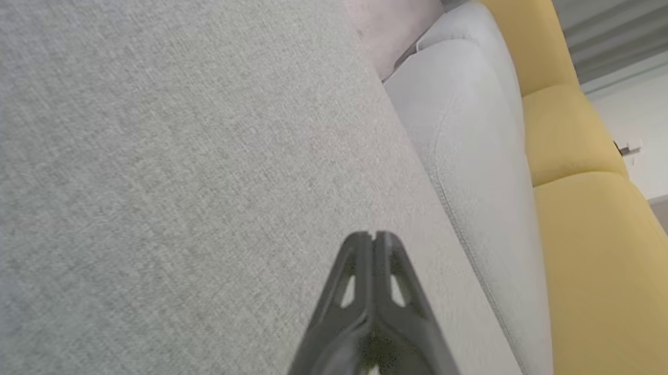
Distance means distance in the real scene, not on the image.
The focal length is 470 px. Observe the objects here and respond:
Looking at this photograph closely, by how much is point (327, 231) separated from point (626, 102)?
3041 millimetres

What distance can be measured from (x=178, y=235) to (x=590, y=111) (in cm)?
235.1

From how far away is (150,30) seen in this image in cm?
19.3

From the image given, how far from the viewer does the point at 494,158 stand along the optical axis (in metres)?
0.897

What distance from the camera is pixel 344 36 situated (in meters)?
0.381

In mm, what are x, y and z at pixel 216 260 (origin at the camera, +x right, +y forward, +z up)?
(-43, 177, -27)

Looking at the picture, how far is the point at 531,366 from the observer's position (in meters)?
0.721

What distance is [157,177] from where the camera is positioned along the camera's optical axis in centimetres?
16.9

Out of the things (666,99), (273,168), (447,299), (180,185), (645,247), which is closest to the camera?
(180,185)

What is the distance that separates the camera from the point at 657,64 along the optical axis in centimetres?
296.1

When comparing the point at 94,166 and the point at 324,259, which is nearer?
the point at 94,166

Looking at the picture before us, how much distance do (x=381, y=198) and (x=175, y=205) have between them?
165mm

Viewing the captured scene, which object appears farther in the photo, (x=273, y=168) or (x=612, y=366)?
(x=612, y=366)

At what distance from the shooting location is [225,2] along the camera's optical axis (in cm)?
24.4

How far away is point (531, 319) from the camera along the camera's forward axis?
0.753m

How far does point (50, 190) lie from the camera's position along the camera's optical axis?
138 millimetres

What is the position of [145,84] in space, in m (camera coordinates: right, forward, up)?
(-0.069, 0.179, 0.038)

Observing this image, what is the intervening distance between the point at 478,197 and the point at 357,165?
0.441 meters

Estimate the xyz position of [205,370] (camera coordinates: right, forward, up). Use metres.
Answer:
(-0.043, 0.157, -0.062)

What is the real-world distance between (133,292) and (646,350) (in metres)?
0.999

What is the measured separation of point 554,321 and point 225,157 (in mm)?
1030

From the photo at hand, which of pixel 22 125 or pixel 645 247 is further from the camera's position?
pixel 645 247

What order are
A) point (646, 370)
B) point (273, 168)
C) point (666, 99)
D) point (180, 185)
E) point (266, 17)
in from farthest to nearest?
1. point (666, 99)
2. point (646, 370)
3. point (266, 17)
4. point (273, 168)
5. point (180, 185)
